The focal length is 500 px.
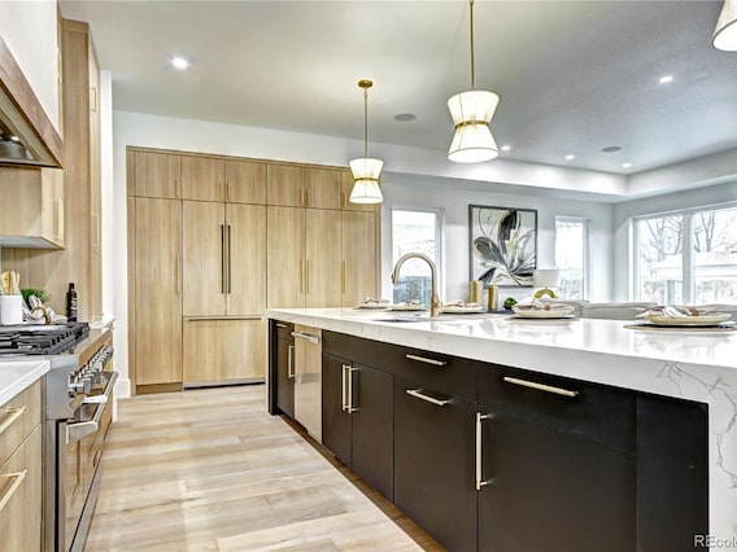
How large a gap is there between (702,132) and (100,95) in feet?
20.2

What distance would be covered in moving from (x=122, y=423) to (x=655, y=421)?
12.2 ft

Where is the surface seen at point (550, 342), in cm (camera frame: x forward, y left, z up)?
(133, -48, -18)

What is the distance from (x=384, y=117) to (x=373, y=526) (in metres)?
4.11

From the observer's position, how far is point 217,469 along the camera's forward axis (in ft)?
8.99

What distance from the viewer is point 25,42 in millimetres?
1878

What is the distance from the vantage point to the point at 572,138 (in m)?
5.94

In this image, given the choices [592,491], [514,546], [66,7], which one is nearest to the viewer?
[592,491]

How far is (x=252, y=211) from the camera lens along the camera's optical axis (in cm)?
532

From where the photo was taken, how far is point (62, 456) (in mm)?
1468

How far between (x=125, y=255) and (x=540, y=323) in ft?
13.2

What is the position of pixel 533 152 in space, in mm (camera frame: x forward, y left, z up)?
(6578, -2158, 1618)

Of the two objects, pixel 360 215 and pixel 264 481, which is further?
pixel 360 215

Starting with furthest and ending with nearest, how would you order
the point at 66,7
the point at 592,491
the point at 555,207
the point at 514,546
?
the point at 555,207 > the point at 66,7 > the point at 514,546 > the point at 592,491

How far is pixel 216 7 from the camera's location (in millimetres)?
3113

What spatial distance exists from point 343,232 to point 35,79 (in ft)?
12.9

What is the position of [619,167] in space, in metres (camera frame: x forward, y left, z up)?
(7.43, -3.69, 1.60)

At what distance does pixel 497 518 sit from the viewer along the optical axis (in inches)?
58.5

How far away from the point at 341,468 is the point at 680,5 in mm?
3451

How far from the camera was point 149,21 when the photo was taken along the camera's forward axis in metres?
3.29

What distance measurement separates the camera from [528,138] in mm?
5938

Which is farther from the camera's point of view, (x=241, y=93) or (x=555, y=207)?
(x=555, y=207)
